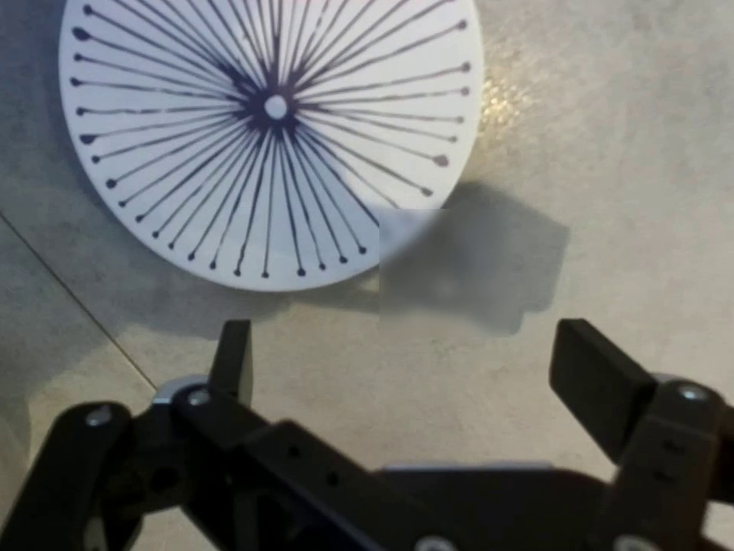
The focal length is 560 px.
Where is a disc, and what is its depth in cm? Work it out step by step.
Location: (271, 115)
Edge pixels: (75, 145), (472, 145)
Size in pixels = 472 - 75 = 397 px
Real size ~ 10.1 cm
Depth = focal length * real size / size in pixels = 560 * 10.1 / 397 = 14.2 cm
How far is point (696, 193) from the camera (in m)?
0.161
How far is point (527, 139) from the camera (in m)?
0.153
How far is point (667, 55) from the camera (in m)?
0.144
